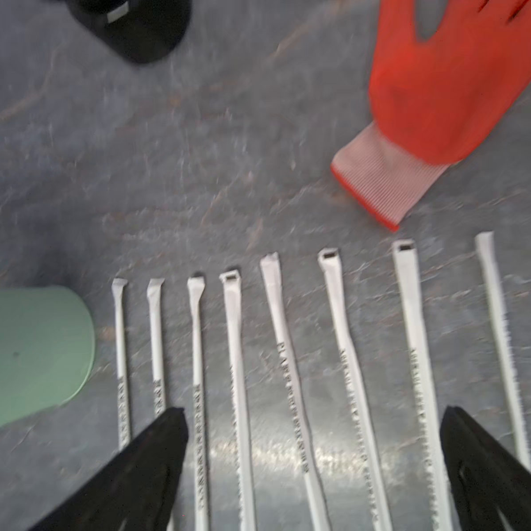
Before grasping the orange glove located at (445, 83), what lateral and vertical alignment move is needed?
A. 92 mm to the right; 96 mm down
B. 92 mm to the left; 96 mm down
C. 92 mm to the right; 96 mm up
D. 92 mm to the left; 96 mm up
C.
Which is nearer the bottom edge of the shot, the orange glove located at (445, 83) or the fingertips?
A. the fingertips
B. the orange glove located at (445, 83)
A.
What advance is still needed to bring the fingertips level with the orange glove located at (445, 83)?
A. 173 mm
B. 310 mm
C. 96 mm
A.
